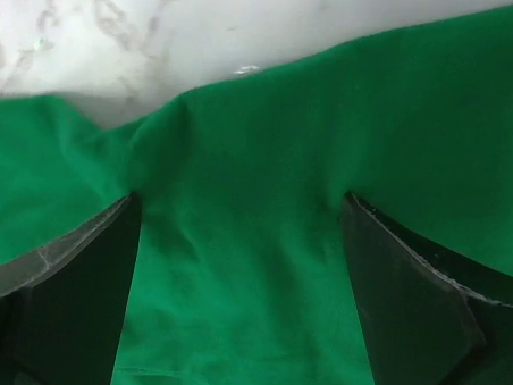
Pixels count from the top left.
Question: Relative to the gripper, how far over to the left or right is the cloth at pixel 465,123?
(1) 66 millimetres to the right
(2) 66 millimetres to the left
Answer: (1) 66 millimetres to the right

Question: how far do the fingers have to go forward to get to the cloth at pixel 465,123
Roughly is fine.
Answer: 6 millimetres.

